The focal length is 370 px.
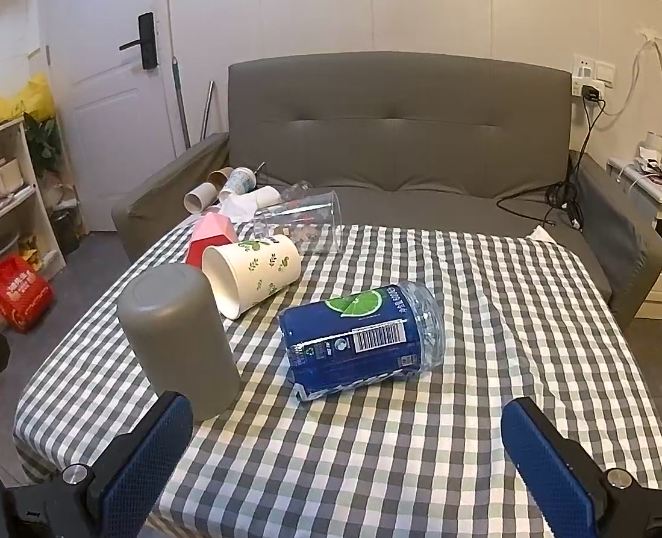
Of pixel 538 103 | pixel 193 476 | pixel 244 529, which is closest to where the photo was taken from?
pixel 244 529

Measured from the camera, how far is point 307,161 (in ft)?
3.96

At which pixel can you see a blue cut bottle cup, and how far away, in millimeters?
(363, 338), 237 millimeters

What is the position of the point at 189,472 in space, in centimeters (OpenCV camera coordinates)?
(-9.8, 13.6, 21.3)

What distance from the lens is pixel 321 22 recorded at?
1077 millimetres

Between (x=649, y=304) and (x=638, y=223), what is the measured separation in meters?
0.53

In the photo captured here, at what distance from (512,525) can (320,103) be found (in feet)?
3.94

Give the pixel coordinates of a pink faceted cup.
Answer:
(209, 237)

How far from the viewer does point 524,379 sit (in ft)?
0.84

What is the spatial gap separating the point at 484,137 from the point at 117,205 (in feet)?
3.60

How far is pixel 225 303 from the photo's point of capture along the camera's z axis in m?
0.36

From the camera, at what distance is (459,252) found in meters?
0.42

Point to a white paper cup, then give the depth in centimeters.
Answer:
(255, 273), 33.3 centimeters

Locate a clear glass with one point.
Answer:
[301, 224]

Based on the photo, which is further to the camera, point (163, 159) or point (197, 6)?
point (163, 159)

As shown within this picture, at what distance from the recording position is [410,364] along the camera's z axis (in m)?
0.24

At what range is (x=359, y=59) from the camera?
1050 millimetres

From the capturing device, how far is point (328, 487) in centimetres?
20.3

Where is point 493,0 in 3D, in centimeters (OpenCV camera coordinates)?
(51.0, -88.7, 89.0)

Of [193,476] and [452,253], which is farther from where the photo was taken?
[452,253]

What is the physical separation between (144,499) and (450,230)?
36.55 inches
